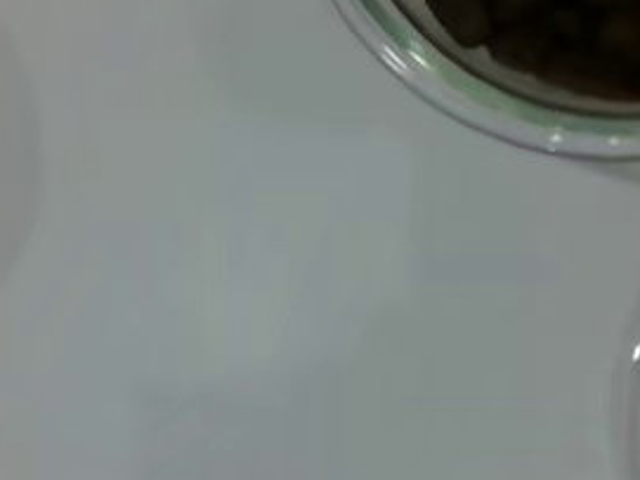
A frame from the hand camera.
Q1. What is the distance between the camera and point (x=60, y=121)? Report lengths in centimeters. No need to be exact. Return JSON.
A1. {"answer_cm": 29}

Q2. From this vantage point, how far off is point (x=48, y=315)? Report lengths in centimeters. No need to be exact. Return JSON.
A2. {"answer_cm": 29}

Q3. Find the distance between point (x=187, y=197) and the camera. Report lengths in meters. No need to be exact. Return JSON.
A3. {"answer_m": 0.27}

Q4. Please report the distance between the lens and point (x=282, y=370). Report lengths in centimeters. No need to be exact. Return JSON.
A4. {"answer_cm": 27}

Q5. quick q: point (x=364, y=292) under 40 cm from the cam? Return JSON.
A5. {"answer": true}

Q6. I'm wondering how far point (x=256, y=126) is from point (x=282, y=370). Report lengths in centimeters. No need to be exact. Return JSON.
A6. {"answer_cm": 5}

